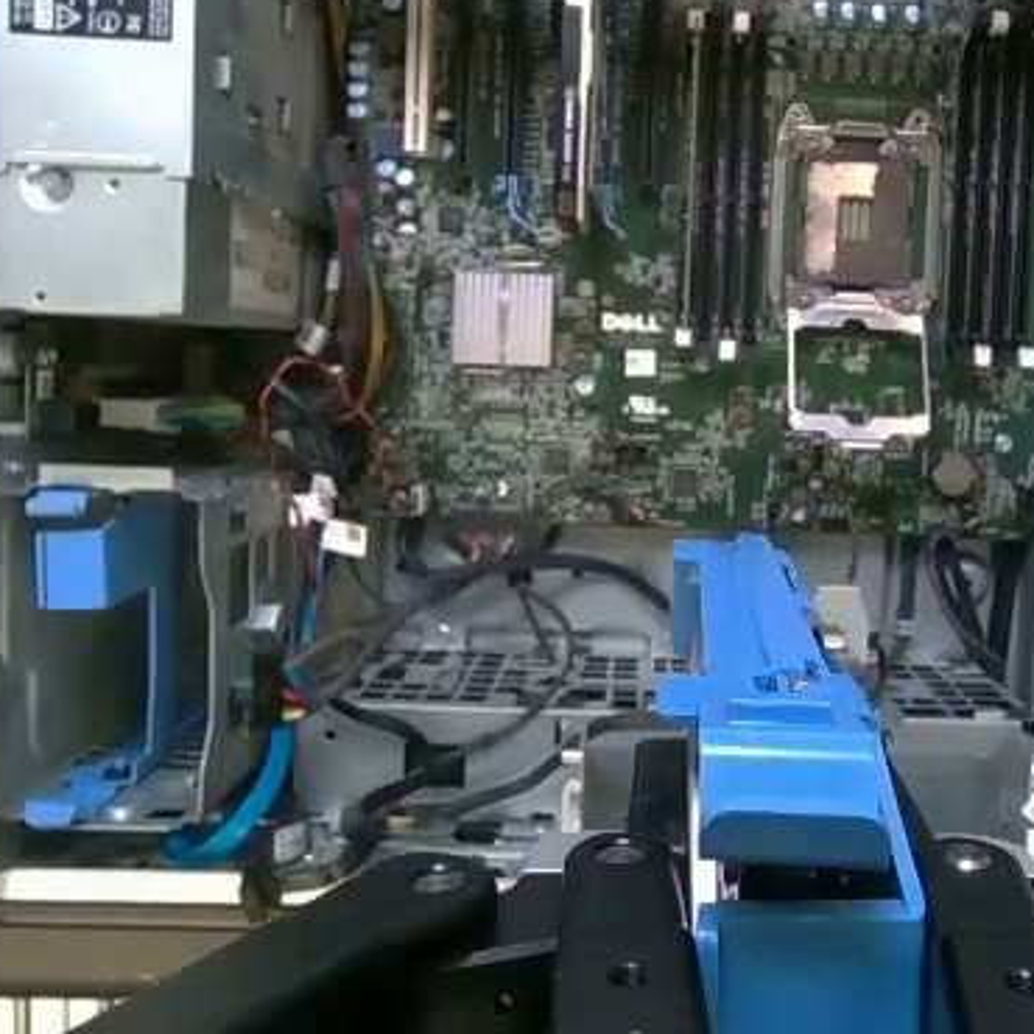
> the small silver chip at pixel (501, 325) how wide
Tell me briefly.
0.044 metres, roughly.
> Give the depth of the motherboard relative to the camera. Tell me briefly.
The motherboard sits about 0.505 metres away.
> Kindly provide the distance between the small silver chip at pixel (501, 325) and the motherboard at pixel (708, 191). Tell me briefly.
About 0.112 metres, straight-line.
